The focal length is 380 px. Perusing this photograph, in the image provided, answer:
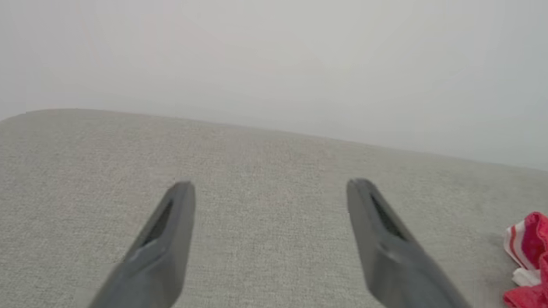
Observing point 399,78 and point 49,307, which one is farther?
point 399,78

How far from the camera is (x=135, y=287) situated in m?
0.072

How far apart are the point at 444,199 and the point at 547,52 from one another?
431 millimetres

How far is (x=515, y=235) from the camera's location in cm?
32.1

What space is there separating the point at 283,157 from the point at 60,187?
0.734 ft

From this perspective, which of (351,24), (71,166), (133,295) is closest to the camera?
(133,295)

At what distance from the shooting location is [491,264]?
0.317 meters

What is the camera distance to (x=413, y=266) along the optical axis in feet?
0.242

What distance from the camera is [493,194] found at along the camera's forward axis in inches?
16.78

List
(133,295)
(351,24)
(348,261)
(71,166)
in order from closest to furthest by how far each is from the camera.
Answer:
(133,295)
(348,261)
(71,166)
(351,24)

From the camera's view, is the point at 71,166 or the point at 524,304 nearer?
the point at 524,304

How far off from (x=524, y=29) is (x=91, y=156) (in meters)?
0.669

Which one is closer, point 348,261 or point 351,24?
point 348,261

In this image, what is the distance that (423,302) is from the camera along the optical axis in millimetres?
68

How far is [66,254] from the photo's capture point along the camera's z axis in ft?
0.900

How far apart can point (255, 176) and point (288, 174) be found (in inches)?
1.37

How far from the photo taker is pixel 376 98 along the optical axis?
0.669 meters

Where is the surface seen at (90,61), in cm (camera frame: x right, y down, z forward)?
(-30.4, -15.4, 62.8)

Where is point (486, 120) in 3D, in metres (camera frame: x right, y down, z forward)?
(0.388, -0.062, 0.695)

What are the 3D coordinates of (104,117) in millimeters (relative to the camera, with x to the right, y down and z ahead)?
(-217, -47, 490)

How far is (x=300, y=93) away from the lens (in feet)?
2.169

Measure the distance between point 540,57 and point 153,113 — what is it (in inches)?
26.52

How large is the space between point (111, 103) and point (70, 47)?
11.2 centimetres
